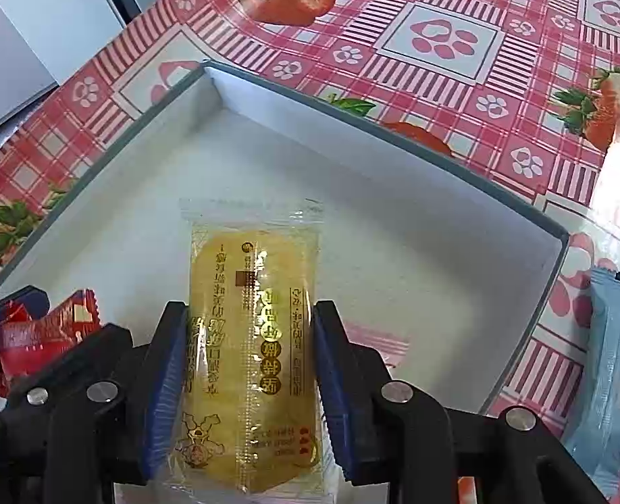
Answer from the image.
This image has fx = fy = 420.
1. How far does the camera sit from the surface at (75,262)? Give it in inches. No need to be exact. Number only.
8
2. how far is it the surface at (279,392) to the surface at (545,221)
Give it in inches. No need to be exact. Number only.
5
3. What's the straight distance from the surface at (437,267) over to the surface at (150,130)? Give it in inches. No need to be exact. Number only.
6
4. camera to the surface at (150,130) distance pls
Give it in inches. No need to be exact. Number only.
8
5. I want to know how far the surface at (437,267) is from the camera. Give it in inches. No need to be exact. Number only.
7
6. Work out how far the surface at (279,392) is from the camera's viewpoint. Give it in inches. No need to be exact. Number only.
4
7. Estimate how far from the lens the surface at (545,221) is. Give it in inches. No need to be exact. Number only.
6
